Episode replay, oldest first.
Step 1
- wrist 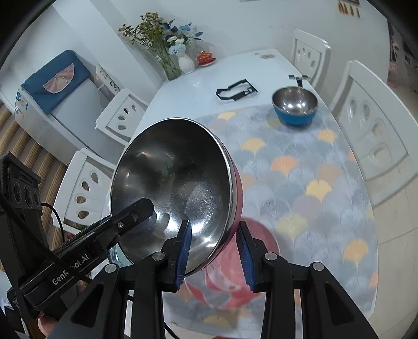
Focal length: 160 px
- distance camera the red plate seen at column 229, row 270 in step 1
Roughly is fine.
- 0.26m.
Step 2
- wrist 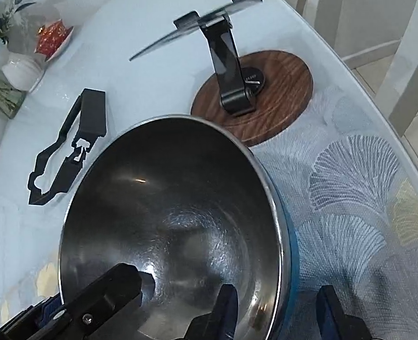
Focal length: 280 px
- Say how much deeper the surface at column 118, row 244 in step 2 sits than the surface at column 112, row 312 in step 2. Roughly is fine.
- 0.03m.
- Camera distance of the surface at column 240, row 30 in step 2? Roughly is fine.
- 0.24m.
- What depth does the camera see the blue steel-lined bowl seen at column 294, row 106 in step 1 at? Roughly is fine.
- 0.34m.
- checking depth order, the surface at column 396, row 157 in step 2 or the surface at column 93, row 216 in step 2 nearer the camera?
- The surface at column 396, row 157 in step 2.
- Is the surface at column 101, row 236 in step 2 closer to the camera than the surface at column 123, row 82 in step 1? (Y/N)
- Y.
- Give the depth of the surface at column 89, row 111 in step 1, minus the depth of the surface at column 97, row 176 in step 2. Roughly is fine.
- 0.73m.
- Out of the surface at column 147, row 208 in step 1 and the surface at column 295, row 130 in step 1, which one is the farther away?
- The surface at column 295, row 130 in step 1.
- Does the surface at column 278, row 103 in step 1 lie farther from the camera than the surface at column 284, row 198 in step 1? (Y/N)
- Y.
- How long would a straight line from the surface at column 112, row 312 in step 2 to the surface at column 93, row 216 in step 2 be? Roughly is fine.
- 0.05m.
